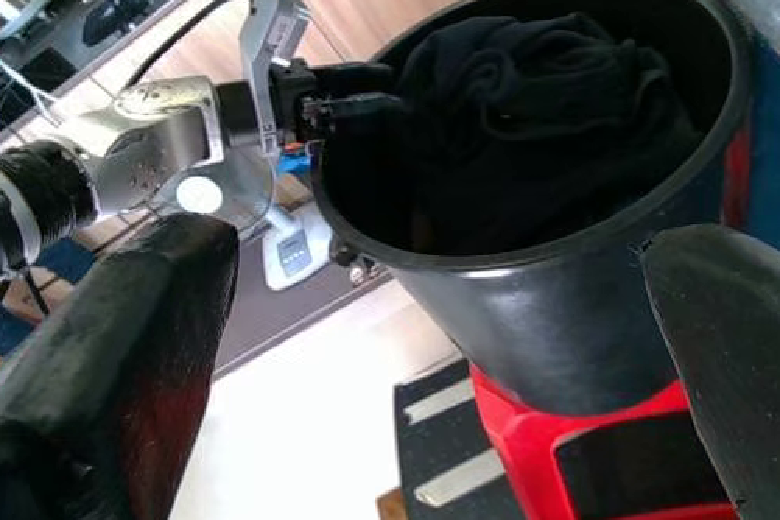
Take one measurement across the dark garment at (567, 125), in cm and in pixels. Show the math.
True span ≈ 20.1 cm
Edges: (404, 144), (686, 112)
Span in pixels = √((686 - 404)² + (144 - 112)²) = 284 px
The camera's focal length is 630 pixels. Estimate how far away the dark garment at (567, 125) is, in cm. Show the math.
Distance = focal length · true span / span in pixels = 630 · 20.1 / 284 = 44.6 cm
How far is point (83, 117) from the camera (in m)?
0.357
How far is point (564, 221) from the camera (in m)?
0.444
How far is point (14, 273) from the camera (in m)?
0.312
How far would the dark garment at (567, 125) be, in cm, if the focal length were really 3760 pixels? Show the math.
Distance = focal length · true span / span in pixels = 3760 · 20.1 / 284 = 266.1 cm
